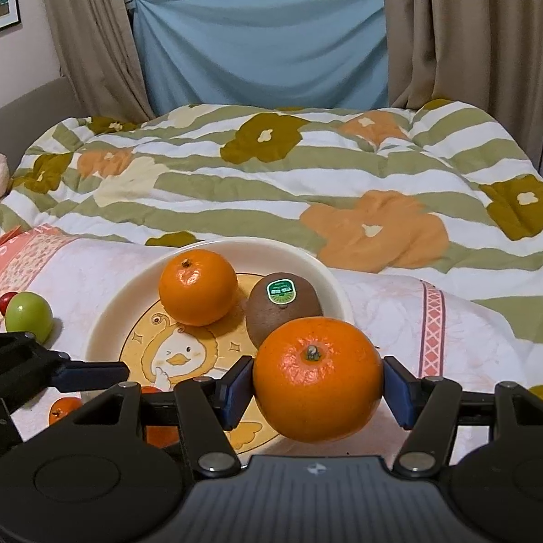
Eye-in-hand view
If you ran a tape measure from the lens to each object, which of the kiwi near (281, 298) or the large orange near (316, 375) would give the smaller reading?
the large orange
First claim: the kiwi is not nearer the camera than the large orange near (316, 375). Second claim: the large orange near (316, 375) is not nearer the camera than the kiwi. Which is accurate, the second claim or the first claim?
the first claim
